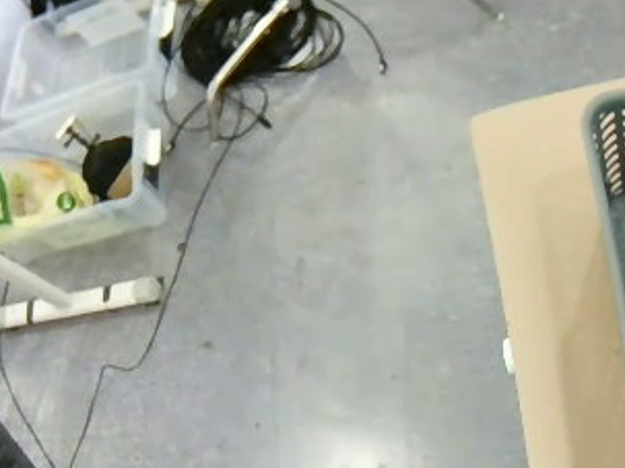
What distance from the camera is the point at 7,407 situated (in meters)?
1.791

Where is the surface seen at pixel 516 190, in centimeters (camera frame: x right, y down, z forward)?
(15.9, -3.5, 56.9)

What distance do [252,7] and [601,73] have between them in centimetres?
91.9

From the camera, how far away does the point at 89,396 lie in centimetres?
170.0

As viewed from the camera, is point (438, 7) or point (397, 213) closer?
point (397, 213)

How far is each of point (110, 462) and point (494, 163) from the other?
4.325 ft

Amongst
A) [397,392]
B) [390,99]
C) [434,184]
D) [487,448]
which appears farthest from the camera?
[390,99]

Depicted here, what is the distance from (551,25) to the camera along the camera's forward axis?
162.7cm

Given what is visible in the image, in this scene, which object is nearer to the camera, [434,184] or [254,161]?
[434,184]

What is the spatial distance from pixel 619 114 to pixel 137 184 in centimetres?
139.5

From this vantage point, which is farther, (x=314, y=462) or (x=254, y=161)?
(x=254, y=161)

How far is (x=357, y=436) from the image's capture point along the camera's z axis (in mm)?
1423

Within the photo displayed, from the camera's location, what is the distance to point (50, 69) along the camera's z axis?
2.191 m

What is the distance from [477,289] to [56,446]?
1052 millimetres

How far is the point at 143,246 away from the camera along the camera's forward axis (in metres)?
1.815

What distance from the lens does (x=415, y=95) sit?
1.691m

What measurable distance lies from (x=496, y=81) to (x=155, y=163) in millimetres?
821

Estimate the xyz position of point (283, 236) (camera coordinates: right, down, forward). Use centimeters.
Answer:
(-6.5, 0.4, 166.8)

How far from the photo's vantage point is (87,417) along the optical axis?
1.680 metres

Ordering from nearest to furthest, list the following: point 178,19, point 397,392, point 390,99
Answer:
point 397,392, point 390,99, point 178,19

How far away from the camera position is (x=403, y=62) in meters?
1.742

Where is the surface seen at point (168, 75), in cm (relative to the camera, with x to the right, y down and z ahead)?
(-39.9, -44.0, 201.6)

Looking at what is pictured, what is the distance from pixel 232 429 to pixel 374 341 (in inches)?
13.96
